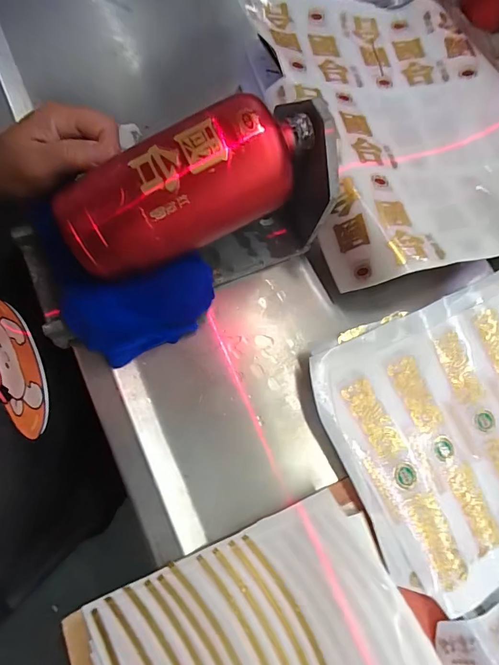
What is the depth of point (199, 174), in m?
0.236
